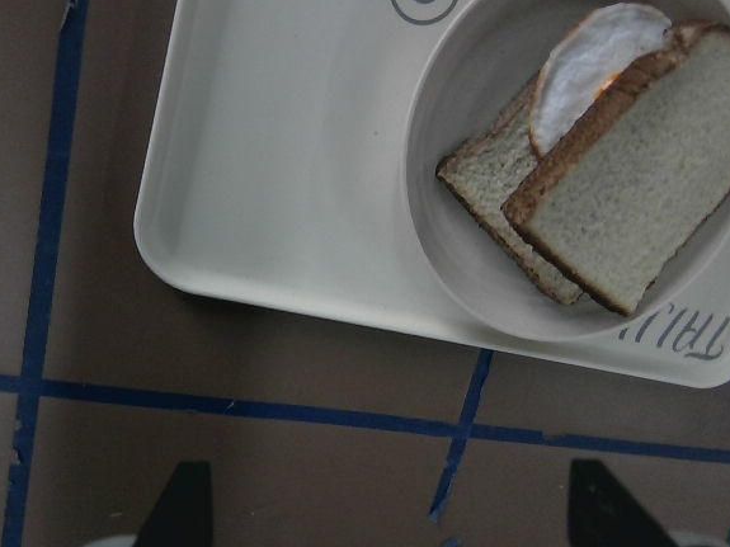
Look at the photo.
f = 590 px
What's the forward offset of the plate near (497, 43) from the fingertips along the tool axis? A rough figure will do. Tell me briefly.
15 centimetres ahead.
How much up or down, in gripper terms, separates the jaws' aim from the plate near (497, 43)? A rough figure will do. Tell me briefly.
Just 15 centimetres up.
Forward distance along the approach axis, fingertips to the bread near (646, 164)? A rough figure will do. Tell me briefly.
13 centimetres along the approach axis.
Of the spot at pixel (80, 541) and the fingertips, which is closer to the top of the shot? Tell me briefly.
The fingertips are closer to the top edge than the spot at pixel (80, 541).
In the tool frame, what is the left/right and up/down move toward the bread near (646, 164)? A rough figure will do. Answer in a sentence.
In the gripper frame, pointing the fingers straight at the bread near (646, 164) calls for a shift of 13 centimetres to the right and 9 centimetres up.
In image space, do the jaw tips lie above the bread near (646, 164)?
No.
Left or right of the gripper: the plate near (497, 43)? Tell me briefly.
Should be right.
